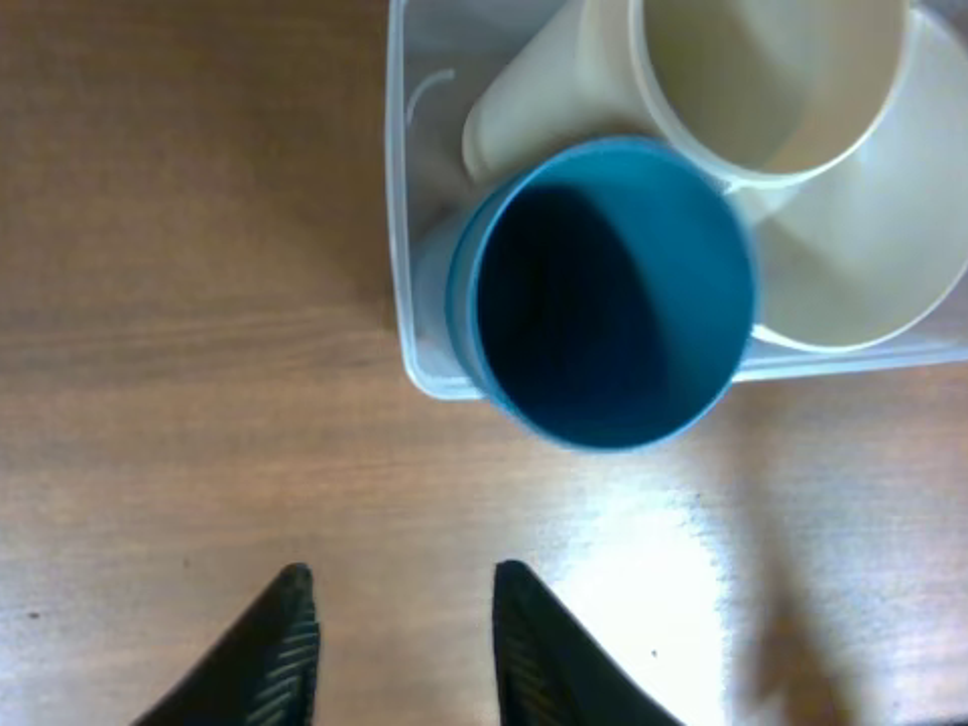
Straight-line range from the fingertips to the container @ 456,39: 34.2 cm.
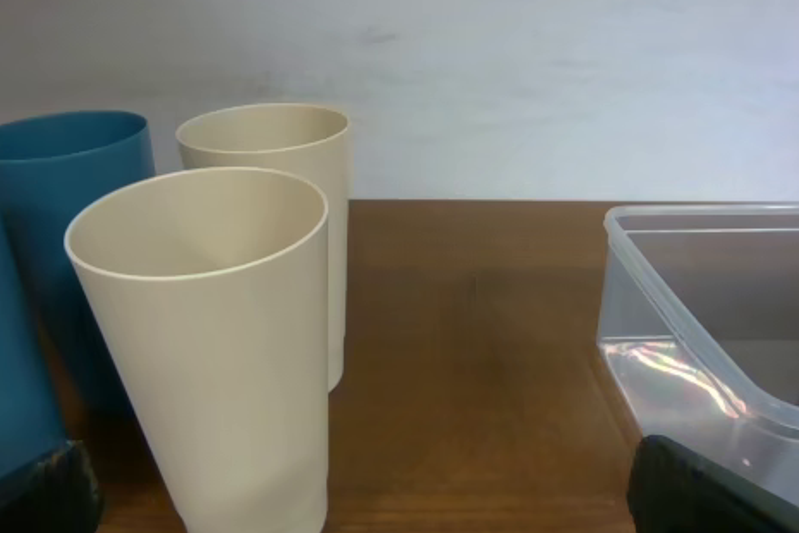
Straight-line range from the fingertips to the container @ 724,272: 36.7 cm.
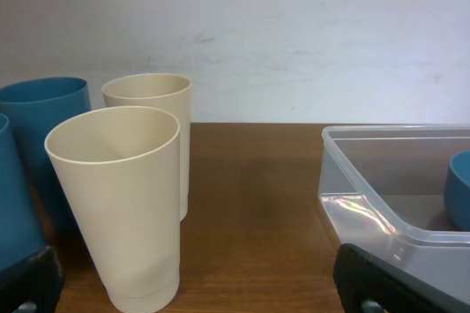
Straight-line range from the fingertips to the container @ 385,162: 37.1 cm.
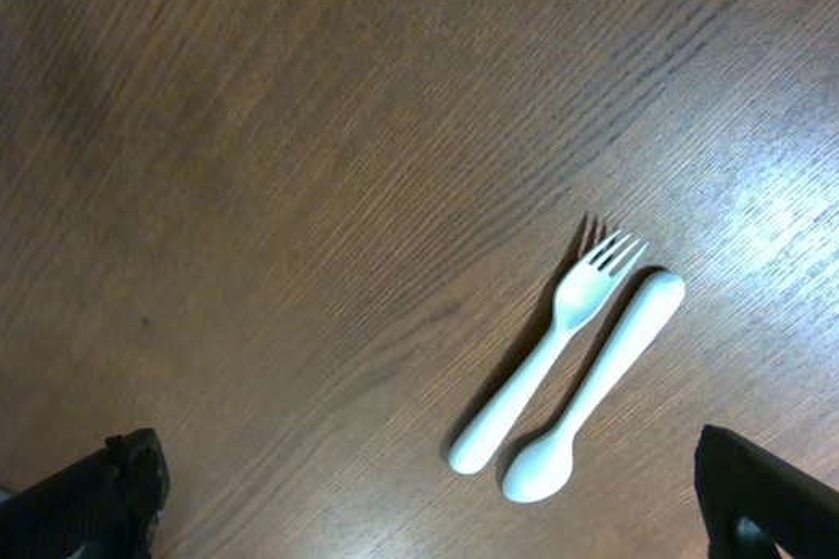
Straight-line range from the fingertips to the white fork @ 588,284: 18.2 cm.
